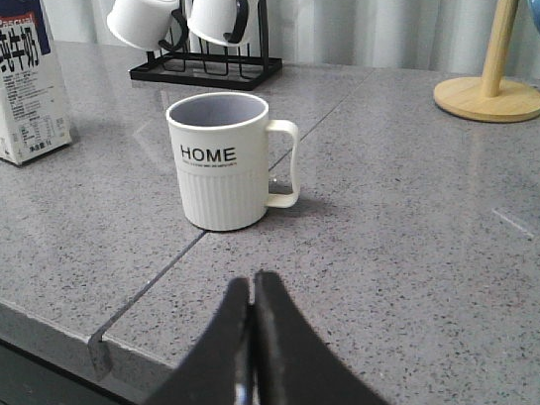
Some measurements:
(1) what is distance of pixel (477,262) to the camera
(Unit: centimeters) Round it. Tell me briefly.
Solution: Looks like 37 cm.
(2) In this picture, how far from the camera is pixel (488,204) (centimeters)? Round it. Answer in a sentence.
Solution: The depth is 43 cm.
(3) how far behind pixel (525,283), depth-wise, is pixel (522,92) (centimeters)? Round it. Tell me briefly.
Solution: Looks like 28 cm.
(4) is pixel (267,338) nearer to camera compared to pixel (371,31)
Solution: Yes
